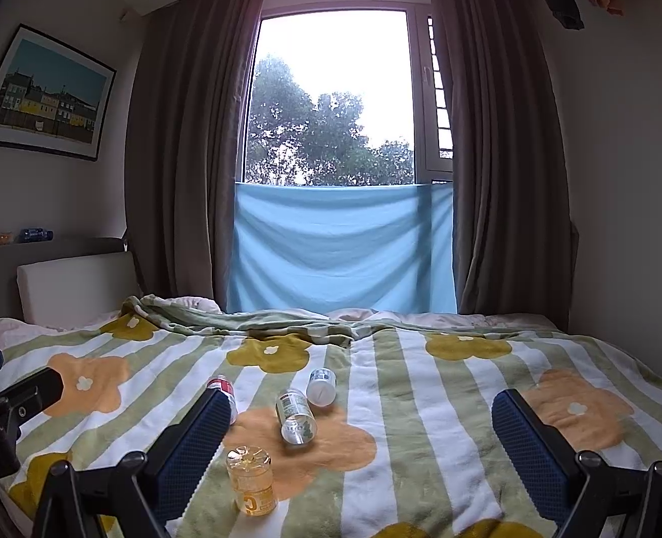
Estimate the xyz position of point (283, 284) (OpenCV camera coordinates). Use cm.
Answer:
(-22.0, 7.0, 141.9)

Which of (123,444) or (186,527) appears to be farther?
(123,444)

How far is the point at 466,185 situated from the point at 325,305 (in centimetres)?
82.6

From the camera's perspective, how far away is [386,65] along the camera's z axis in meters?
1.356

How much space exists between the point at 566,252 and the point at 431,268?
65.8 cm

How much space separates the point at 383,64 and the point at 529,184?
94.4 cm

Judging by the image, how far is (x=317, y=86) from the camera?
1389 mm

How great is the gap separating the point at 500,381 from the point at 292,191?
1168mm

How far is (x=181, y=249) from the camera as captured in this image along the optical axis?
123.7 centimetres

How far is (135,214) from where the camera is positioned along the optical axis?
4.144 feet

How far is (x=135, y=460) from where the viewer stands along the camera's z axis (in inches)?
2.39

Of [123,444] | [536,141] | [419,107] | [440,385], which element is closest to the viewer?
[123,444]

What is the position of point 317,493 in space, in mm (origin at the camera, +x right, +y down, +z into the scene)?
(-25, 301, 339)

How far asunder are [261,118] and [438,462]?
1569 mm

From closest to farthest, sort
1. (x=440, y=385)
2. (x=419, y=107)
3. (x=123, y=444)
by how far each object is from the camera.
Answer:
1. (x=123, y=444)
2. (x=440, y=385)
3. (x=419, y=107)

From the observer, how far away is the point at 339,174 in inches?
56.40

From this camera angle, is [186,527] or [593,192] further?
[593,192]

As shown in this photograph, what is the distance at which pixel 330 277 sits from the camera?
1429mm

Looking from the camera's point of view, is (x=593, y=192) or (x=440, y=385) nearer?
(x=440, y=385)

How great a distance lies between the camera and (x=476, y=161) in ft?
3.821

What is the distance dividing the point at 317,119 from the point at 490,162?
0.831m

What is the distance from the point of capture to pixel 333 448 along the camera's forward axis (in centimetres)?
44.5

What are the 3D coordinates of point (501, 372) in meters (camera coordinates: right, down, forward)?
(0.390, 0.231, 0.607)
